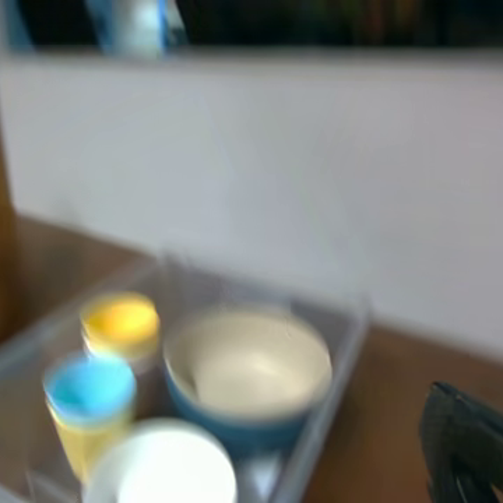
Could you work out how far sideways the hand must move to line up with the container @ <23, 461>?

17.5 cm to the left

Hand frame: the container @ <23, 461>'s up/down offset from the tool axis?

30.8 cm down

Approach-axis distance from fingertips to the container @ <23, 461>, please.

24.8 cm

